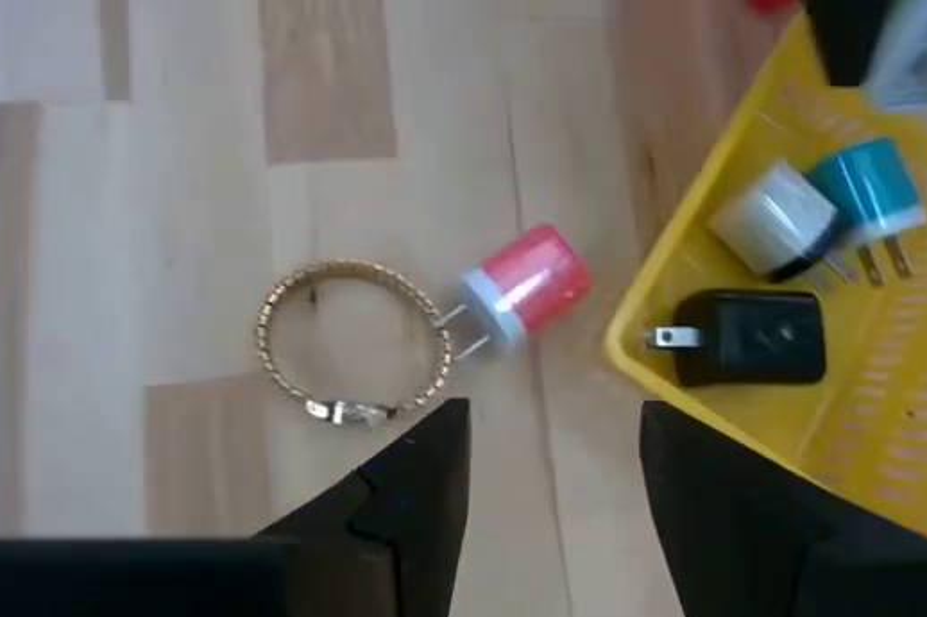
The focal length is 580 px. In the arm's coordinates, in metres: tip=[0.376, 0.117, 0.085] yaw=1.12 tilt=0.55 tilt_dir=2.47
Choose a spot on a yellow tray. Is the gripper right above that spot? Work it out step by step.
Yellow tray: pixel (881, 431)
Going straight down, the gripper lands at: (495, 428)
Offset right in the picture ~ 0.128 m
Offset up in the picture ~ -0.001 m
Picture right, in the arm's axes = (cos(yaw), sin(yaw)) = (cos(1.12), sin(1.12)) = (0.436, 0.900)
Picture up, in the arm's axes = (-sin(yaw), cos(yaw)) = (-0.900, 0.436)
Move = offset right * picture right + offset up * picture up = 0.128 * (0.436, 0.900) + (-0.001) * (-0.900, 0.436) = (0.057, 0.115) m
Target = tip + move = (0.376, 0.117) + (0.057, 0.115) = (0.433, 0.232) m
Length of the move = sqrt(0.057**2 + 0.115**2) = 0.128 m
Lined up (within 0.02 m)? 0.128 >= 0.02, so no
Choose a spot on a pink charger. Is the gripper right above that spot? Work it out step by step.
Pink charger: pixel (530, 279)
Going straight down, the gripper lands at: (495, 428)
Offset right in the picture ~ 0.007 m
Offset up in the picture ~ 0.046 m
Picture right, in the arm's axes = (cos(yaw), sin(yaw)) = (cos(1.12), sin(1.12)) = (0.436, 0.900)
Picture up, in the arm's axes = (-sin(yaw), cos(yaw)) = (-0.900, 0.436)
Move = offset right * picture right + offset up * picture up = 0.007 * (0.436, 0.900) + 0.046 * (-0.900, 0.436) = (-0.038, 0.026) m
Target = tip + move = (0.376, 0.117) + (-0.038, 0.026) = (0.338, 0.143) m
Length of the move = sqrt((-0.038)**2 + 0.026**2) = 0.046 m
Lined up (within 0.02 m)? 0.046 >= 0.02, so no
